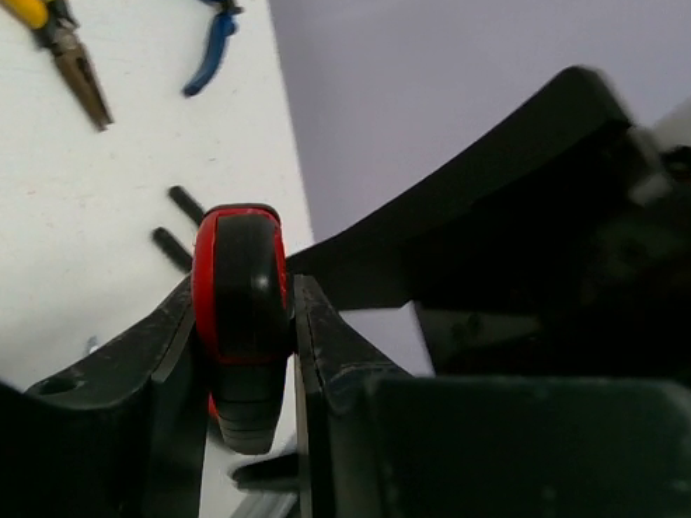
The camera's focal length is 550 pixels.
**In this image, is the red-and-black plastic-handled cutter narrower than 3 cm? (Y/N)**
Y.

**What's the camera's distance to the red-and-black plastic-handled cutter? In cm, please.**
10.0 cm.

